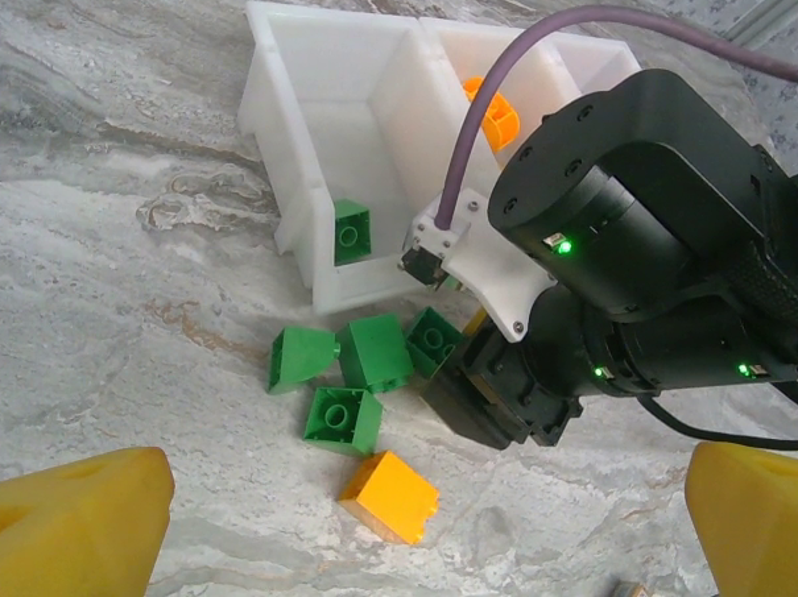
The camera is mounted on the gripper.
Taking image rows numbered from the top, is the row of the green brick at pixel column 434, row 339 minus the row of the orange lego at pixel column 388, row 497 positive or negative?

negative

If a scanner read this picture from top to bottom, which of the green brick at pixel column 434, row 339 or the orange lego at pixel column 388, row 497 would get scanned first?

the green brick

